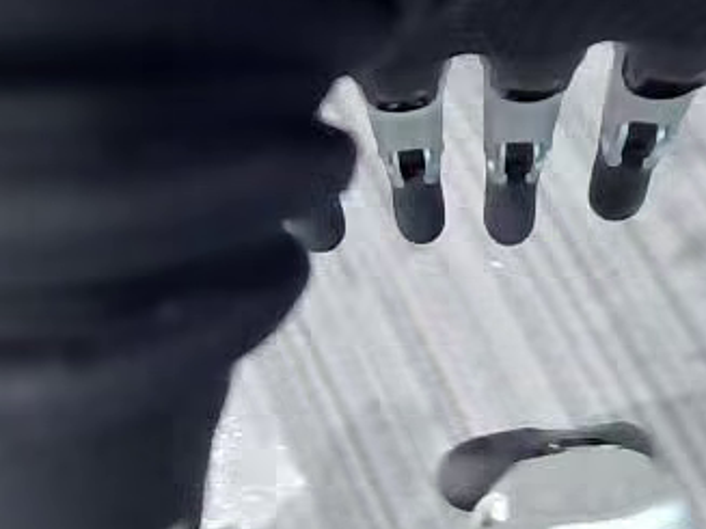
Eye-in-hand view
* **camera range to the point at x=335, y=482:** 24.6 in
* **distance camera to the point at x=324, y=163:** 2.9 in
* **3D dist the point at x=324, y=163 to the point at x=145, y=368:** 1.1 in
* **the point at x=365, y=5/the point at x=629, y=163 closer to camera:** the point at x=365, y=5
